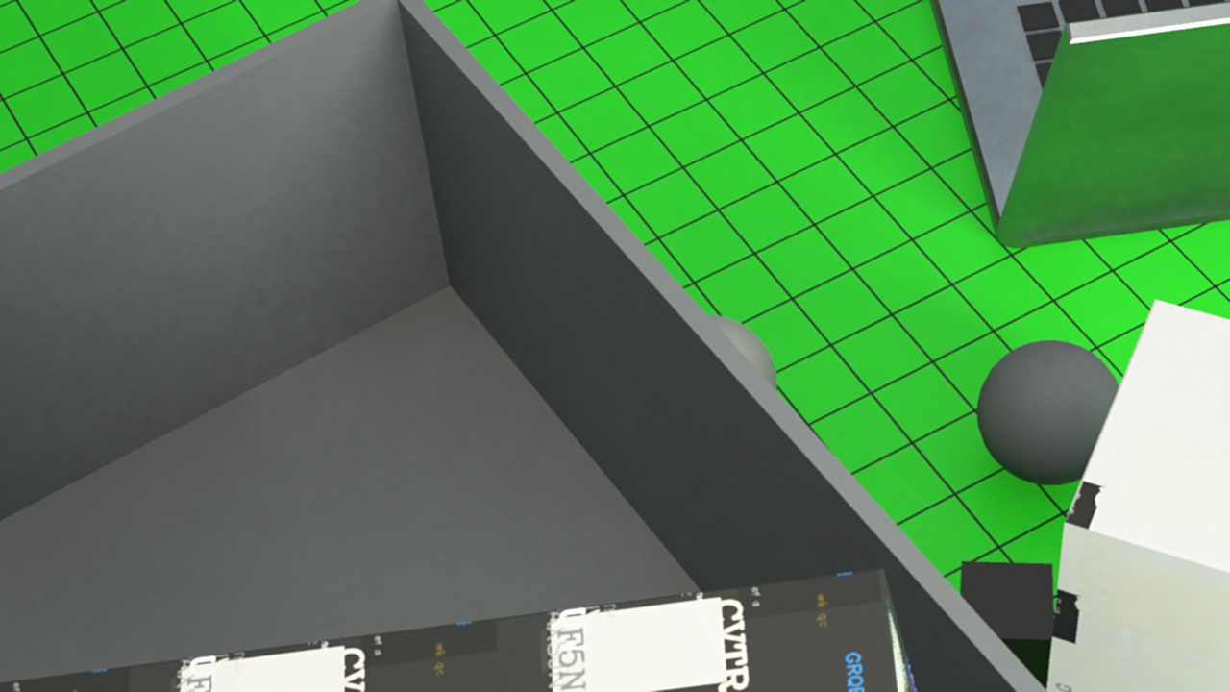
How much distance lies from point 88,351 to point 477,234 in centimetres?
15.9

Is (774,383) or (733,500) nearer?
(733,500)

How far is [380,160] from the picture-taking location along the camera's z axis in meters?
1.046

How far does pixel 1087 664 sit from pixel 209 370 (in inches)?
15.36

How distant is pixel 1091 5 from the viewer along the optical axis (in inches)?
46.75

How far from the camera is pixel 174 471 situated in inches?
42.06

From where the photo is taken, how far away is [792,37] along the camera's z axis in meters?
1.207

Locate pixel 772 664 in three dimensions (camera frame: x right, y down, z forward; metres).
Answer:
(0.038, 0.077, 0.634)

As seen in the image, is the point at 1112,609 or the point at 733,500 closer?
the point at 1112,609

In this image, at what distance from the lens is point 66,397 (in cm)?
103.4

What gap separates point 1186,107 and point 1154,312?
0.146 m

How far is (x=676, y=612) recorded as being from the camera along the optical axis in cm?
64.6

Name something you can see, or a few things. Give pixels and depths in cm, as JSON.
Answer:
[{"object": "ball", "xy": [1045, 410], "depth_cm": 99.6}]

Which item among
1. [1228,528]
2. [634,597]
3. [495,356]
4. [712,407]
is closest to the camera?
[1228,528]

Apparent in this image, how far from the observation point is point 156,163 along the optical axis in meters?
0.979

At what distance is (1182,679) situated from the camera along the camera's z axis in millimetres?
856

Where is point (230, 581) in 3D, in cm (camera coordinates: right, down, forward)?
(-15.1, 9.3, 103.2)

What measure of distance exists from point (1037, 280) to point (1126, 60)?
18.6 centimetres
